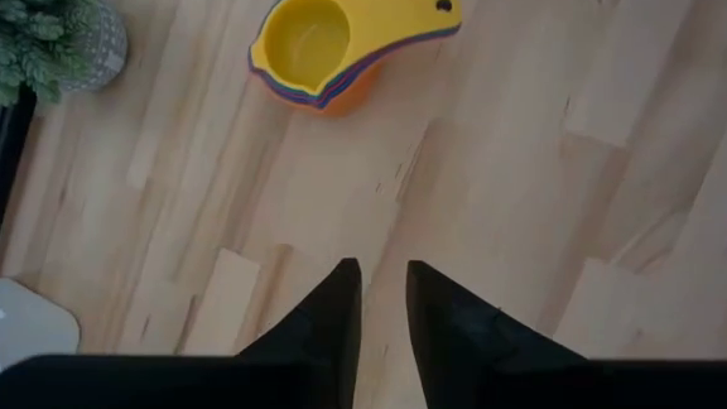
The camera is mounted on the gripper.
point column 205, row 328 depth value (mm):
364
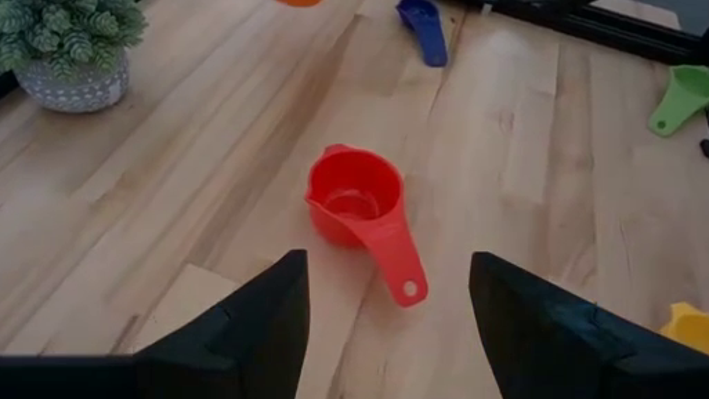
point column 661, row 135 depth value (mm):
530
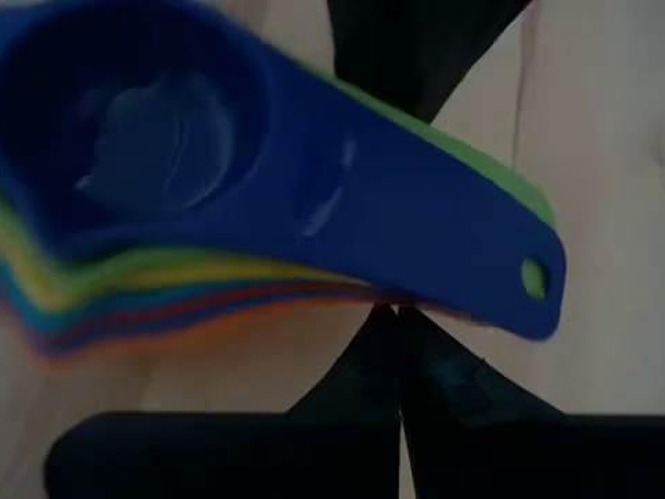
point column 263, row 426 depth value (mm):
35
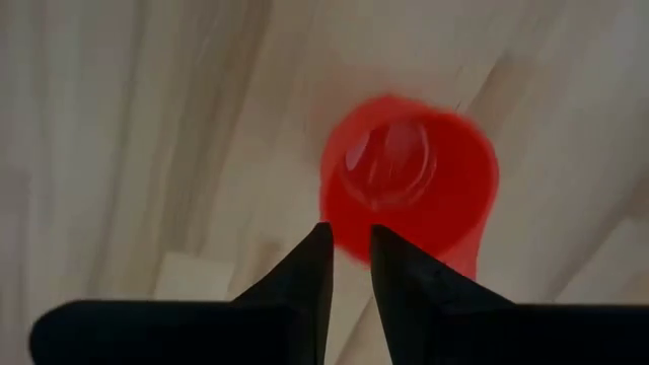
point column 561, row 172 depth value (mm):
193
